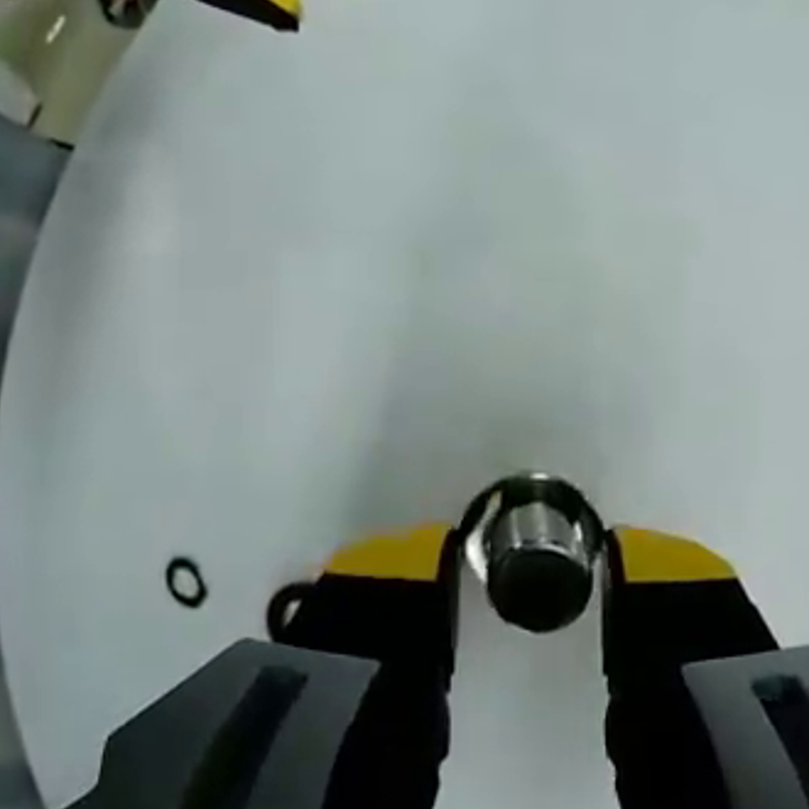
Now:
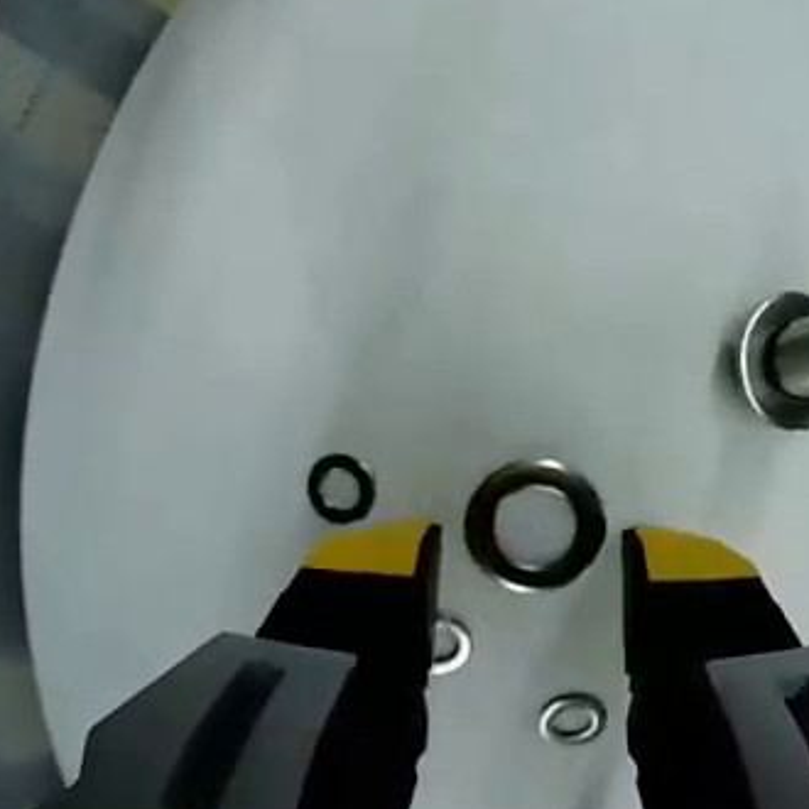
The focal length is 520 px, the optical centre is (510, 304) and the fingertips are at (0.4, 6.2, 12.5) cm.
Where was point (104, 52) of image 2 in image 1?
[20, 184]
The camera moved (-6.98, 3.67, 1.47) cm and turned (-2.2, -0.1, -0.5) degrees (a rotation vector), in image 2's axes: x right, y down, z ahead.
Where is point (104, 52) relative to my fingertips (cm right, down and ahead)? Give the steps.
In image 1: (20, 184)
Lens distortion: too large to triangulate
Depth ≈ 15.0 cm
Right of the camera ≈ -17.3 cm
Down from the camera ≈ -10.7 cm
Offset = (right, down, depth) - fingertips = (-17.3, -10.7, 15.0) - (0.4, 6.2, 12.5) = (-17.7, -16.9, 2.5) cm
Is that point where the fingertips would close? no
